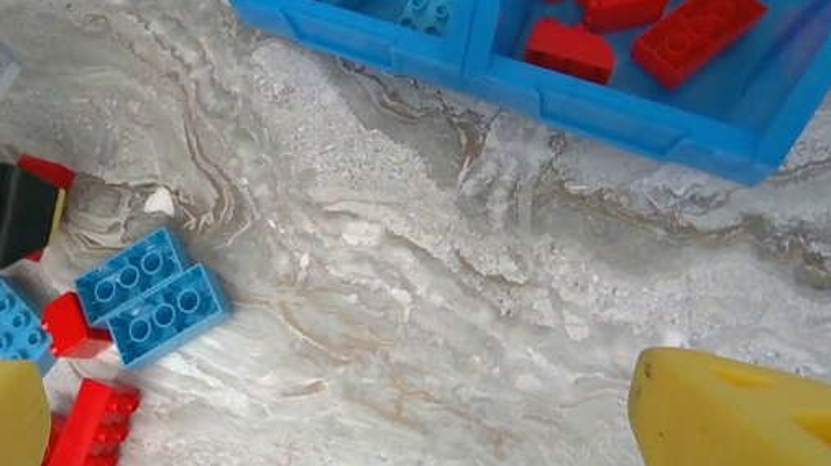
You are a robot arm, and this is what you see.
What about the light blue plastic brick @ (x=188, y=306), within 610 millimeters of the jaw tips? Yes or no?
Yes

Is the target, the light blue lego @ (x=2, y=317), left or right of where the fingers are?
Left

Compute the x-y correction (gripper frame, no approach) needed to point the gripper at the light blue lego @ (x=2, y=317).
0.199 meters left, 0.188 meters down

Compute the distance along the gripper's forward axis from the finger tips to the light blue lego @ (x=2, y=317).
0.234 meters

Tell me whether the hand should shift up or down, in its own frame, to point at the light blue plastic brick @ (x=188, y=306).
Down

